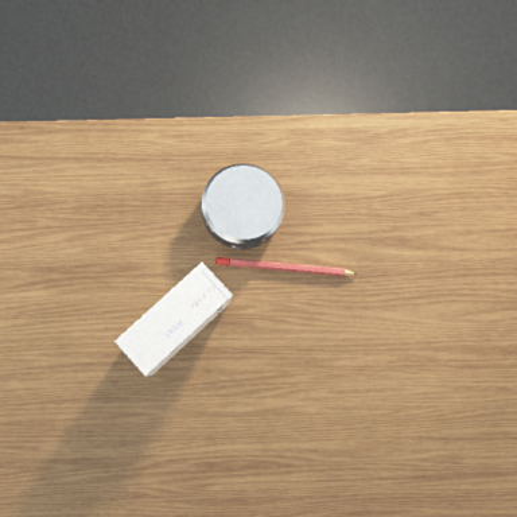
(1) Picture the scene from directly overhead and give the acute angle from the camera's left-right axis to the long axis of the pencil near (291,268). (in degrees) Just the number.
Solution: 4
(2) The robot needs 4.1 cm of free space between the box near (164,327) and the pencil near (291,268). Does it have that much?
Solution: no
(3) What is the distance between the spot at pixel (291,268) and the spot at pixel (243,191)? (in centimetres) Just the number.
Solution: 9.4
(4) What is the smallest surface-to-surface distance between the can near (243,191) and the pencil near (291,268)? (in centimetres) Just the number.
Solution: 1.0
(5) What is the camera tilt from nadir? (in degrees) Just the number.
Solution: 13
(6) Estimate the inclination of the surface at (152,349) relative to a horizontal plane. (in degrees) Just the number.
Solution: 0
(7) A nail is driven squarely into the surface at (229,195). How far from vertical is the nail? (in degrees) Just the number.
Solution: 0
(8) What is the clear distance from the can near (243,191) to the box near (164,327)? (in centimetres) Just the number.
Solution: 4.0
